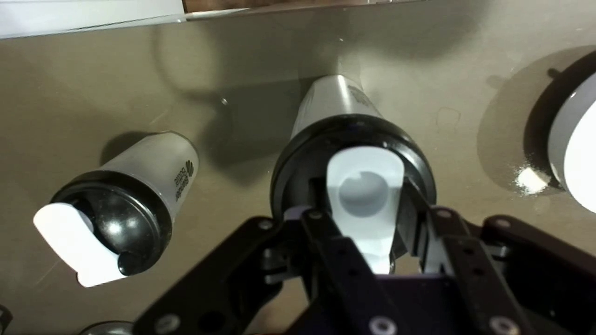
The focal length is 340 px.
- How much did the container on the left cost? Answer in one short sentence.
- I can't tell its price from the photo.
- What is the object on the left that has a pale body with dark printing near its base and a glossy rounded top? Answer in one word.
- Bottle
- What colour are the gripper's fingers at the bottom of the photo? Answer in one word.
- Black
- For this image, determine the depth of point (x=362, y=286).
- Approximately 3.2 inches
